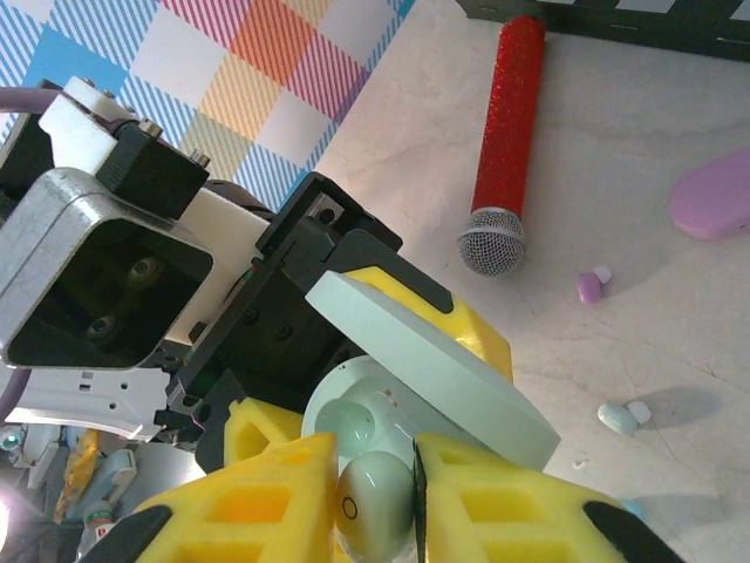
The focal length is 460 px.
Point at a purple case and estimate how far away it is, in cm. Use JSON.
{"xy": [714, 197], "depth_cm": 25.3}
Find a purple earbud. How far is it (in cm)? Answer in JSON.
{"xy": [588, 285], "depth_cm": 30.1}
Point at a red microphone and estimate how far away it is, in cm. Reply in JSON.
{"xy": [506, 130], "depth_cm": 36.8}
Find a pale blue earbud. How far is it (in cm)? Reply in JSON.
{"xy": [620, 415], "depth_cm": 26.7}
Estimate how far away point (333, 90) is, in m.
0.676
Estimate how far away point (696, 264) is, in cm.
27.1
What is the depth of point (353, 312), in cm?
8.9
